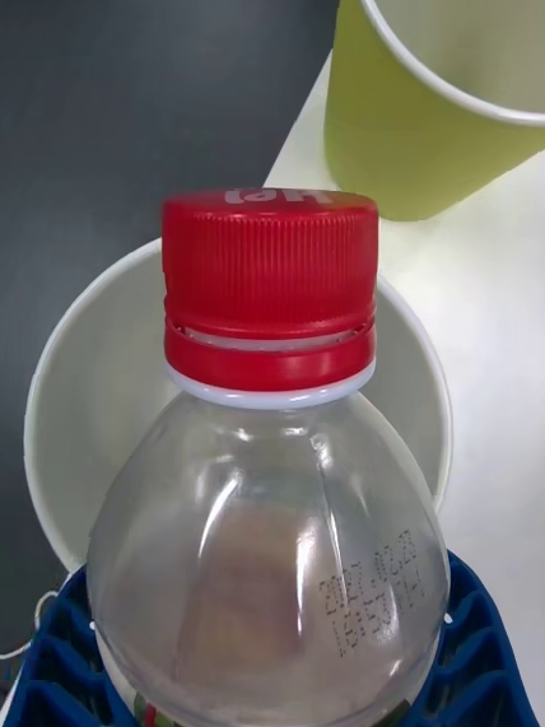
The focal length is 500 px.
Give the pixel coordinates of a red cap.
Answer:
[271, 287]

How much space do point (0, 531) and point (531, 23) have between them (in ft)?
4.302

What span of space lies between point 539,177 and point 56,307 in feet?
3.442

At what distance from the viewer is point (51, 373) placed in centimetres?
24.2

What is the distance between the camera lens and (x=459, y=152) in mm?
313

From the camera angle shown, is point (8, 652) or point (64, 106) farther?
point (64, 106)

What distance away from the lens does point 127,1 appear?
4.093 feet

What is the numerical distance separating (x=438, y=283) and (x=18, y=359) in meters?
1.038

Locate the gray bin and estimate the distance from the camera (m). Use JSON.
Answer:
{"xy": [97, 387], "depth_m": 0.295}

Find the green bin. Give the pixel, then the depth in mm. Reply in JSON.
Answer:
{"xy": [404, 147], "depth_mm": 336}

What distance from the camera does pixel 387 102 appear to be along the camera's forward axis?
0.302m

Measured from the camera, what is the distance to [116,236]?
3.975 ft

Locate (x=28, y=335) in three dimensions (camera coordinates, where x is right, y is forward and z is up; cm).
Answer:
(-58.2, 119.1, 6.7)

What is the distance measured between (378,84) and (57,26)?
1.301 metres

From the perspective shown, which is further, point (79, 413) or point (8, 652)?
point (8, 652)

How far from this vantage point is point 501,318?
49.3 cm

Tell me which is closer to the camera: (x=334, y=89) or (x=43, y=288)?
(x=334, y=89)

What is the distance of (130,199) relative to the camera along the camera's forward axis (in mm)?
1217

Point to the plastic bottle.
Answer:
[269,527]

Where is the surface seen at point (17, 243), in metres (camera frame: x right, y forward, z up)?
(-0.614, 1.204, 0.288)

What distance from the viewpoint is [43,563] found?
1156mm
